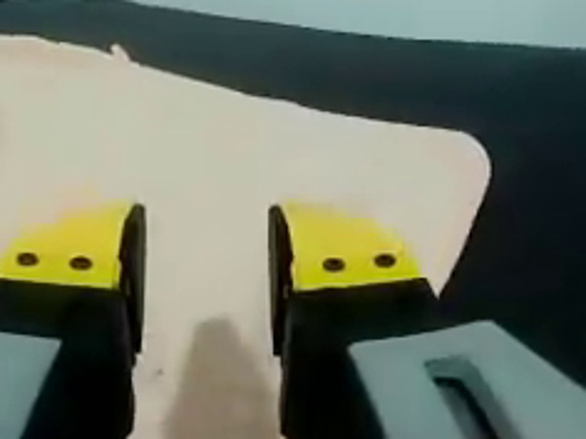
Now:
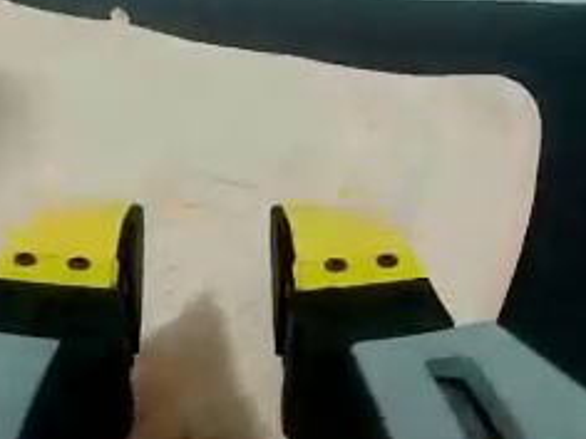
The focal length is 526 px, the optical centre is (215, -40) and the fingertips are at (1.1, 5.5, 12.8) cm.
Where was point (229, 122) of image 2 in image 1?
[206, 156]
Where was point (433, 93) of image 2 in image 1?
[395, 140]
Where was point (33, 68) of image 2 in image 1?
[29, 96]
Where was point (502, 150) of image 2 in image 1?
[448, 195]
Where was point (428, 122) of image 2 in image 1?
[388, 168]
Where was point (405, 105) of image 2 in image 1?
[369, 151]
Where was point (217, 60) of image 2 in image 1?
[199, 97]
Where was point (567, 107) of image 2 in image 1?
[516, 158]
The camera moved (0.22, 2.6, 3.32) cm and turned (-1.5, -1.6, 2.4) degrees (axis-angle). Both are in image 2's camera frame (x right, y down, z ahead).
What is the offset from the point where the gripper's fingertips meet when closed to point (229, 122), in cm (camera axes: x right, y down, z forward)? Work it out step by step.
In image 1: (206, 156)
Lens distortion: too large to triangulate
Depth by eye ≈ 26.8 cm
Right of the camera ≈ 0.7 cm
Down from the camera ≈ 8.6 cm
From the fingertips = (right, down, depth) - fingertips = (0.7, 8.6, 26.8) - (1.1, 5.5, 12.8) = (-0.4, 3.1, 14.0) cm
Between the fingers? no
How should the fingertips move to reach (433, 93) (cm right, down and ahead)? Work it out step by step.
In image 1: (395, 140)
Lens distortion: too large to triangulate
Depth by eye ≈ 27.8 cm
Right of the camera ≈ 12.5 cm
Down from the camera ≈ 7.7 cm
From the fingertips = (right, down, depth) - fingertips = (12.5, 7.7, 27.8) - (1.1, 5.5, 12.8) = (11.4, 2.2, 15.0) cm
Between the fingers? no
